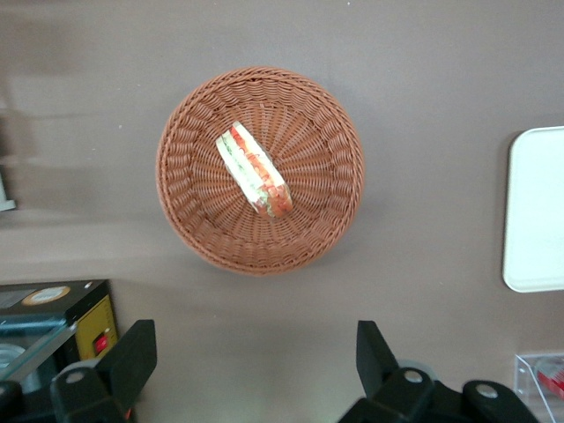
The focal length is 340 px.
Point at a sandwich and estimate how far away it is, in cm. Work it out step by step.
Position in the image: (254, 171)
Endpoints: (236, 183), (270, 160)
Apparent size = sqrt((270 - 236)^2 + (183 - 160)^2) = 41 px
Real size: about 5.1 cm
Depth = focal length * real size / apparent size = 340 * 5.1 / 41 = 42.3 cm
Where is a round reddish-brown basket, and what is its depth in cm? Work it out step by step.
Position in the image: (189, 229)
Endpoints: (165, 214), (354, 127)
Apparent size = sqrt((354 - 165)^2 + (214 - 127)^2) = 208 px
Real size: about 29.3 cm
Depth = focal length * real size / apparent size = 340 * 29.3 / 208 = 47.9 cm
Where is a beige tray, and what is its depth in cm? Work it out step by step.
Position in the image: (538, 211)
Endpoints: (533, 129), (533, 292)
Apparent size = 292 - 129 = 163 px
Real size: about 26.5 cm
Depth = focal length * real size / apparent size = 340 * 26.5 / 163 = 55.3 cm
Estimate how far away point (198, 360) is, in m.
0.608
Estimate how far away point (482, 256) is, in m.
0.560
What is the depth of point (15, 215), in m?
0.554
